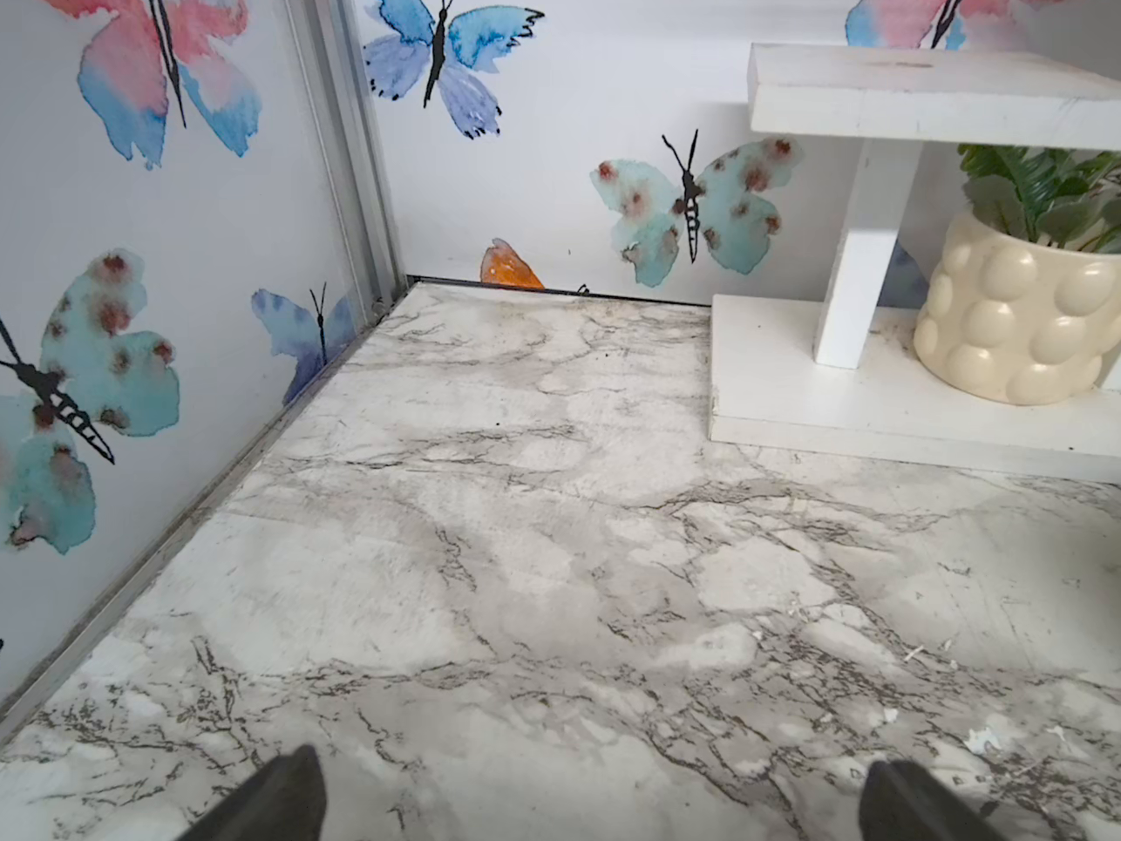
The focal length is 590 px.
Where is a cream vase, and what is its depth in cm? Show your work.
Pixel: (1024, 315)
Opposite edges: (1022, 404), (1045, 245)
Apparent size = √((1045 − 1022)² + (404 − 245)²) = 161 px
Physical size ≈ 8.0 cm
Depth = focal length × physical size ÷ apparent size = 590 × 8.0 ÷ 161 = 29.3 cm
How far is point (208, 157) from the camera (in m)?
0.373
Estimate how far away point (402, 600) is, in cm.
25.1
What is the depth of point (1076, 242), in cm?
28.9
